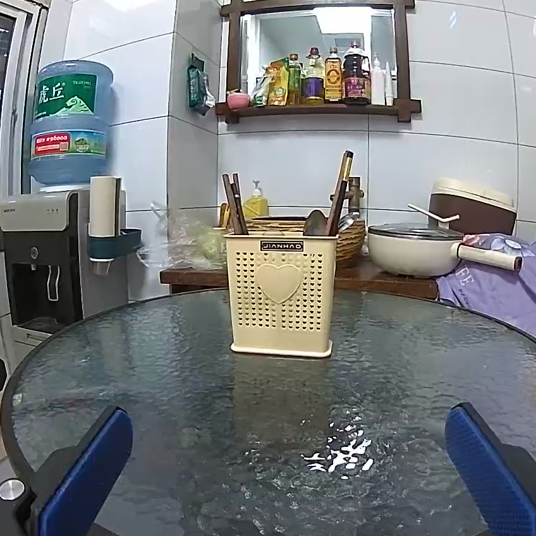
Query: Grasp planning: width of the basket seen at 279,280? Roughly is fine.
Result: 13 centimetres.
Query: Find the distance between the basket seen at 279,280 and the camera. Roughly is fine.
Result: 49 centimetres.
